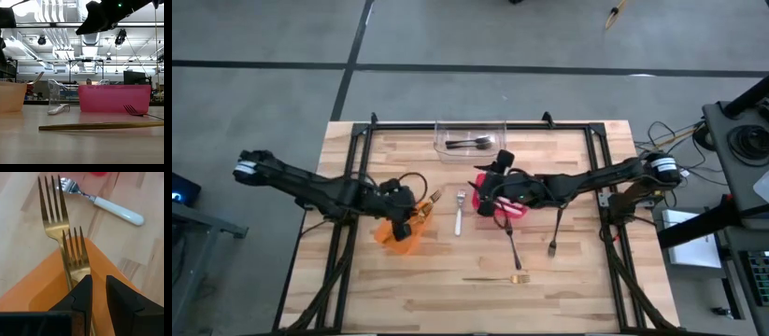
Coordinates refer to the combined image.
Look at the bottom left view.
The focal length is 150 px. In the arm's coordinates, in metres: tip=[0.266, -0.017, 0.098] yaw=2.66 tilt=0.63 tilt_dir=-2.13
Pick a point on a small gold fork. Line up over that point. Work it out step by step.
Small gold fork: pixel (80, 270)
Going straight down, the gripper lands at: (89, 288)
Error right in the image ≈ -0.014 m
Error up in the image ≈ 0.015 m
Image right, in the arm's axes = (cos(yaw), sin(yaw)) = (cos(2.66), sin(2.66)) = (-0.886, 0.463)
Image up, in the arm's axes = (-sin(yaw), cos(yaw)) = (-0.463, -0.886)
Move = error right × image right + error up × image up = -0.014 × (-0.886, 0.463) + 0.015 × (-0.463, -0.886) = (0.005, -0.020) m
Goal = tip + move = (0.266, -0.017) + (0.005, -0.020) = (0.271, -0.037) m
Length of the move = √(0.005² + (-0.020)²) = 0.021 m
Lined up already (within 0.02 m)? 0.021 ≥ 0.02, so no
